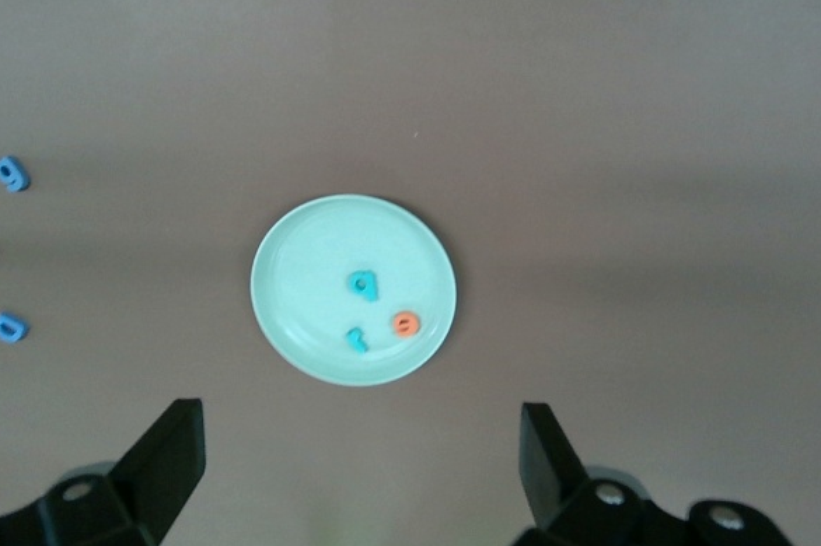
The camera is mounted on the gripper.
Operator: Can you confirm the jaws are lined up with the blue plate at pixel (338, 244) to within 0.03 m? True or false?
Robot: False.
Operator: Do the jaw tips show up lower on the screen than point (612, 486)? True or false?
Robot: False.
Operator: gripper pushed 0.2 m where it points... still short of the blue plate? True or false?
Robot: True.
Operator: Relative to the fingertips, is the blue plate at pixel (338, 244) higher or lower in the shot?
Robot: Higher.
